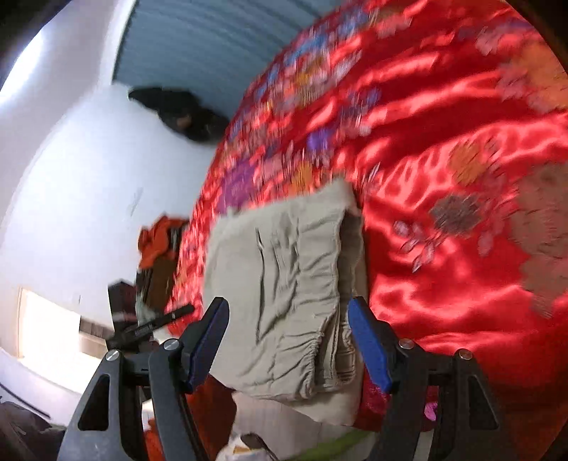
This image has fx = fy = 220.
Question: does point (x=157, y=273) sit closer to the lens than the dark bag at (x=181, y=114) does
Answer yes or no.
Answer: yes

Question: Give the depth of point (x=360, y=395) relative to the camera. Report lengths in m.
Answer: 0.146 m

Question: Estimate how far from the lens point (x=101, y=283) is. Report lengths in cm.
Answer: 148.6 cm

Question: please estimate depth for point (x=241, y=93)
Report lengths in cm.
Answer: 213.9 cm

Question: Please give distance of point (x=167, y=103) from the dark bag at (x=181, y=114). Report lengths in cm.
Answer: 25.5 cm

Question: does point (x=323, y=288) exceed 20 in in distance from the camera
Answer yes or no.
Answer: no

